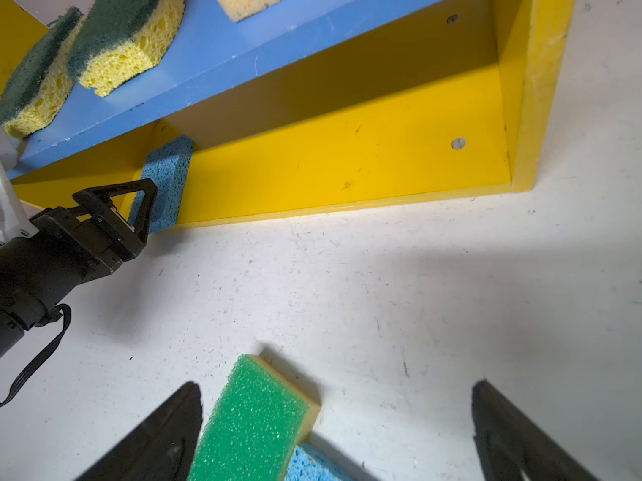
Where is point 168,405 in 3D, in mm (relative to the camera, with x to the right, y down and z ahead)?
(-42, 43, 83)

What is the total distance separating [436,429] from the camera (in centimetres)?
16.1

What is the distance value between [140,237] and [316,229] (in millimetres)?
178

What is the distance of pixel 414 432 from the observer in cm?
16.7

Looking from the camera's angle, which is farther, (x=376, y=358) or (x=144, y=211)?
(x=144, y=211)

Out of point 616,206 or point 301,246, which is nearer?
point 616,206

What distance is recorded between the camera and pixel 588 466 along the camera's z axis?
0.127 meters

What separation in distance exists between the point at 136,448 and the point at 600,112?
27.4 cm

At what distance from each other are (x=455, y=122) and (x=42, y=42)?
36.7 cm

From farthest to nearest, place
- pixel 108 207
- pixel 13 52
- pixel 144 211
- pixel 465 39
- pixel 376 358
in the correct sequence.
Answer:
pixel 13 52, pixel 144 211, pixel 108 207, pixel 465 39, pixel 376 358

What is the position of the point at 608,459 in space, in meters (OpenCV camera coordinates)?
(0.131, 0.094, 0.124)

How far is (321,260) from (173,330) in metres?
0.177

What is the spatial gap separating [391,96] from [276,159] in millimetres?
126

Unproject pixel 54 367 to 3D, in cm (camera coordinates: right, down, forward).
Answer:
(-34.3, 15.2, 39.2)

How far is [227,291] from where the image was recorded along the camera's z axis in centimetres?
28.2

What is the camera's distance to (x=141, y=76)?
176mm

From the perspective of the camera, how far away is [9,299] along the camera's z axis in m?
0.226

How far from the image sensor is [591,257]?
0.150 m

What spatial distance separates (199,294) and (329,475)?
7.88 inches

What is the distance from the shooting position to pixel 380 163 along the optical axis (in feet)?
0.750

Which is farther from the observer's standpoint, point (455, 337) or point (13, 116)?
point (13, 116)

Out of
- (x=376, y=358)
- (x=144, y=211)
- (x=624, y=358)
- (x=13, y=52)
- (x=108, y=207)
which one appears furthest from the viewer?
(x=13, y=52)

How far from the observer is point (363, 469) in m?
0.173
